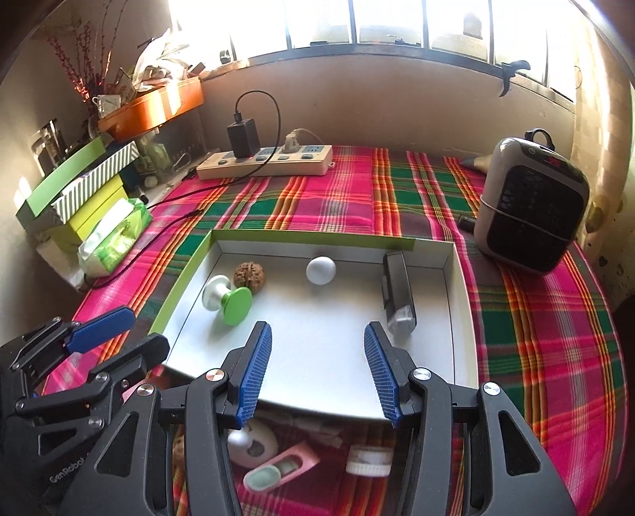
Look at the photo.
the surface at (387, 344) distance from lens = 9.6 cm
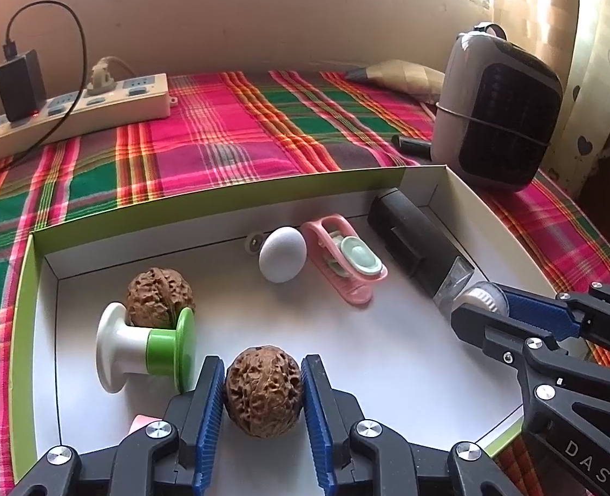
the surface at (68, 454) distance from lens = 5.2 cm
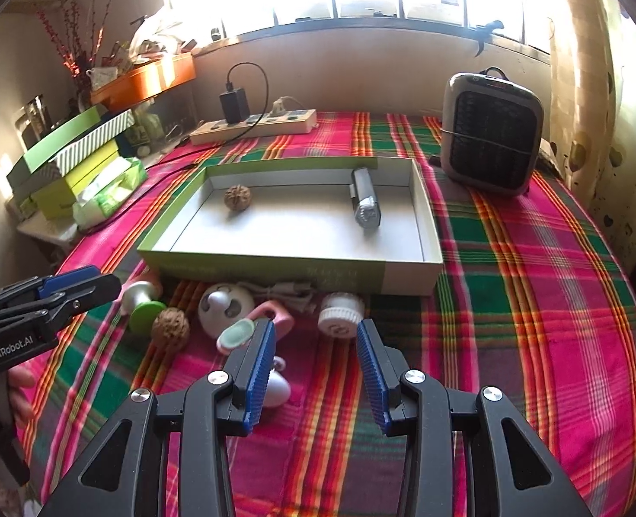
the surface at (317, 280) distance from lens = 17.9 cm
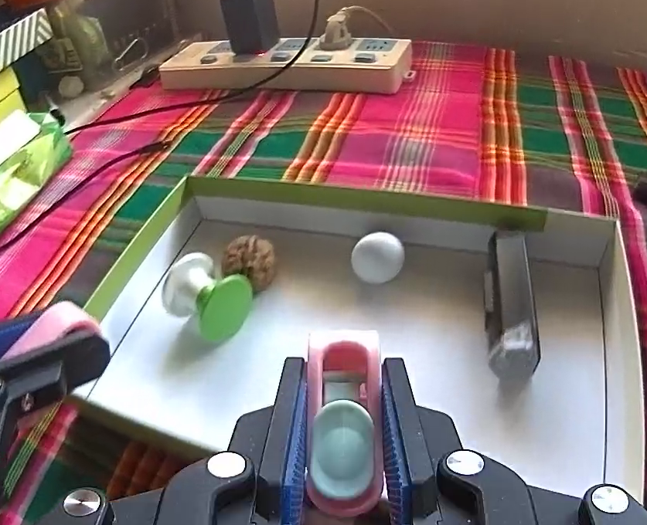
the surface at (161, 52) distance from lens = 56.5 cm
